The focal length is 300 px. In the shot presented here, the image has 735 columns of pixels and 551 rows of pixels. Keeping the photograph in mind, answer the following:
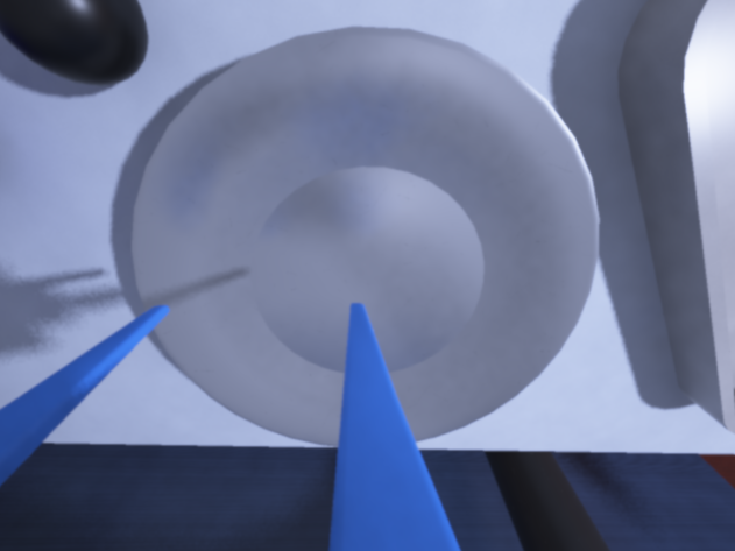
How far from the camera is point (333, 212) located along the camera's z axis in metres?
0.160

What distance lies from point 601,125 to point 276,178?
16.1cm

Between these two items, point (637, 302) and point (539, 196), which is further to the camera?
point (637, 302)

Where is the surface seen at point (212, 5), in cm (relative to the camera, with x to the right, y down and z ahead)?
(-6.3, -11.1, 12.4)

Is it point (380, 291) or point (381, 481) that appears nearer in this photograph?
point (381, 481)

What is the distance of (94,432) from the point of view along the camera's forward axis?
0.233 meters

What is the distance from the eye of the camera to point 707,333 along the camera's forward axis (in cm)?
17.4

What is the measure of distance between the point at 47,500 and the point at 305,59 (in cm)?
78.8

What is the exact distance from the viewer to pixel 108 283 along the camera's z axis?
6.99 inches

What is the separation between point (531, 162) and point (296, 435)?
0.214 meters

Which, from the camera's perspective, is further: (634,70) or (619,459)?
(619,459)

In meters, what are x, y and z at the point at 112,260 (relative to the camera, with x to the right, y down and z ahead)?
(-0.145, -0.009, 0.171)

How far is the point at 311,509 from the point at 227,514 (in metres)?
0.138

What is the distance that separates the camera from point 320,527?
1.639ft

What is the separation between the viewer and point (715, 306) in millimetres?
161

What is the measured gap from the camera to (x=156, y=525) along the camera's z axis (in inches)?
19.05

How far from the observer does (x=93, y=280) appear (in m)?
0.176

